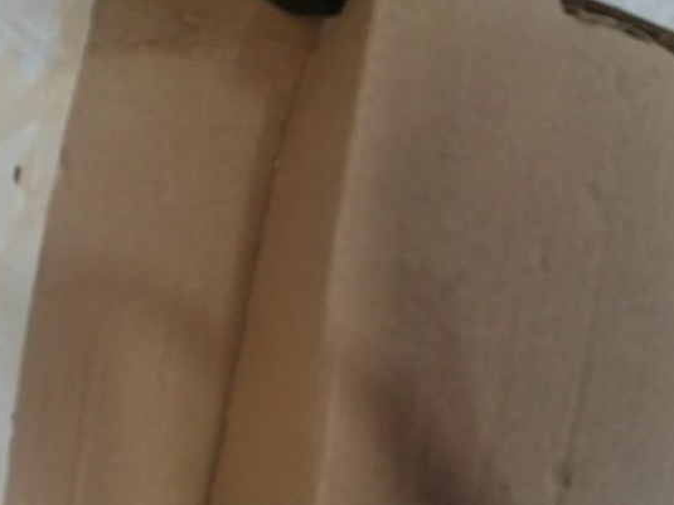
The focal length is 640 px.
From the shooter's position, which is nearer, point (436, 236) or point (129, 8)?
point (436, 236)

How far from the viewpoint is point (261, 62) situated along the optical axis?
5.33 inches

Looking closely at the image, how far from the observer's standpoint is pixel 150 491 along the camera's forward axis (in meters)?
0.125

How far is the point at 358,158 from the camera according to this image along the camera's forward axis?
0.092 meters

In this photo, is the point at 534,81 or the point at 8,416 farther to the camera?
the point at 8,416

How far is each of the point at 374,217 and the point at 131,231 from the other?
2.34 inches

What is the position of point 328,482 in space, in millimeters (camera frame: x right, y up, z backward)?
(-1, -33, -88)

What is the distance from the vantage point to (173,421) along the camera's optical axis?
0.127 m

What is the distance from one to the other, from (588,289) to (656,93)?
37mm

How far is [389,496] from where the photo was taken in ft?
0.293

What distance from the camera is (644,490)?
98mm

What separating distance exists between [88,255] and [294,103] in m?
0.053

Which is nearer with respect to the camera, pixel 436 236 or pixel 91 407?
pixel 436 236

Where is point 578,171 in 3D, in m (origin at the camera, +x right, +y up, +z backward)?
(0.038, 0.013, -0.098)

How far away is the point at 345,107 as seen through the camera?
99mm

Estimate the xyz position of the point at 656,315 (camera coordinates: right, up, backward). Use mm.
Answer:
(53, -10, -100)

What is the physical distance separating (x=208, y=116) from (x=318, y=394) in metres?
0.068

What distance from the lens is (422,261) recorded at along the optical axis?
92mm

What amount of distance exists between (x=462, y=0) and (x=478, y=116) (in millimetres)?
19

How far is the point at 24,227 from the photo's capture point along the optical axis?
4.96 inches

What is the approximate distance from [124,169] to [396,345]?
0.071 meters
